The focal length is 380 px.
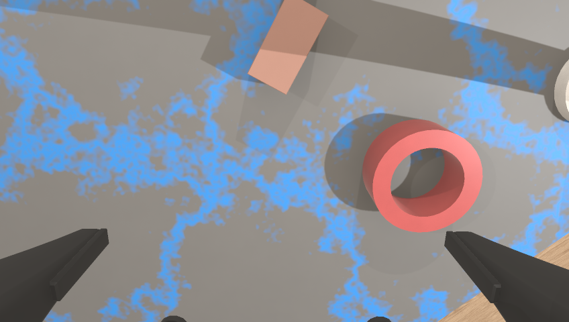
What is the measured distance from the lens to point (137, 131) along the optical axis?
1.360ft

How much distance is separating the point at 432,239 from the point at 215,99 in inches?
12.11

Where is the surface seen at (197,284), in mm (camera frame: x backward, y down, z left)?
(-478, 155, 109)

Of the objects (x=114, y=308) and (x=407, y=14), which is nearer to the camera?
(x=407, y=14)

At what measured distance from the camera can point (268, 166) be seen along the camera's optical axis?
0.431m

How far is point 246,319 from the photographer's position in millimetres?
497

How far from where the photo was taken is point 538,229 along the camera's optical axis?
0.466m

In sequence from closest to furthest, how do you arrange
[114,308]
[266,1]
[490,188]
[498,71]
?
[266,1]
[498,71]
[490,188]
[114,308]

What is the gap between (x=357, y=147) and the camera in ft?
1.400

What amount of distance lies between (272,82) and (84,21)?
0.200 m

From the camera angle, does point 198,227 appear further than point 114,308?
No

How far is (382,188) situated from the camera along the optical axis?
1.282 feet

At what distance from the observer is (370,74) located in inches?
15.80

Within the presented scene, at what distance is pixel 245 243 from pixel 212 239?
40 millimetres

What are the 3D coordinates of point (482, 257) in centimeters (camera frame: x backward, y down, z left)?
(-10.0, 2.6, -5.2)

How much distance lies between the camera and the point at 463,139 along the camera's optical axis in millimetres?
376

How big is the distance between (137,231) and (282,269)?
181 mm
